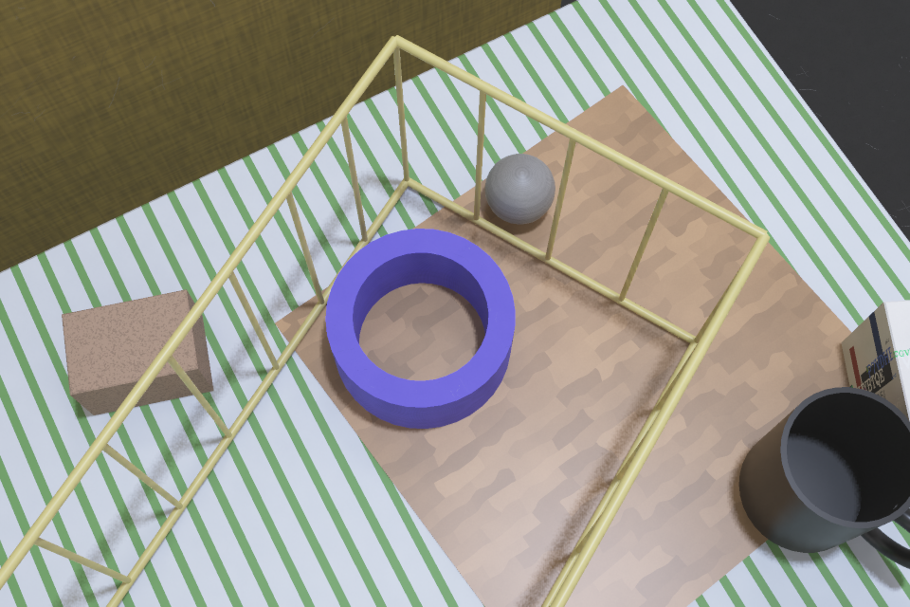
range to the surface at (676, 48): 74.9 cm
the box at pixel (128, 350) observed depth: 62.7 cm
foreground pick, the surface at (124, 45) vs the surface at (319, 581): the surface at (319, 581)
depth reading for the surface at (499, 119): 73.1 cm
the ball at pixel (519, 189) depth estimate: 66.7 cm
viewer distance to the surface at (249, 469): 65.1 cm
